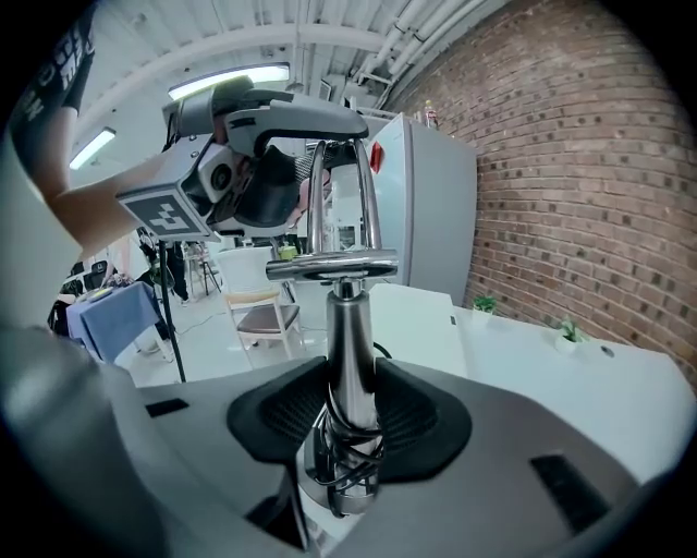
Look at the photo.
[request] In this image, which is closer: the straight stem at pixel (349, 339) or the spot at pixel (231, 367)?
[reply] The straight stem at pixel (349, 339)
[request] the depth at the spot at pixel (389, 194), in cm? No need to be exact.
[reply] Roughly 80 cm
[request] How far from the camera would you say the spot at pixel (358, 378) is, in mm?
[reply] Roughly 93 mm
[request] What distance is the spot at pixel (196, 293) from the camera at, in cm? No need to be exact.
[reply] Roughly 259 cm
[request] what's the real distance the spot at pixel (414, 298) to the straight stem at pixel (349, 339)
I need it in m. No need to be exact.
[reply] Roughly 0.41 m
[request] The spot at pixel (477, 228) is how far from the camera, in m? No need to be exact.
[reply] Roughly 0.89 m
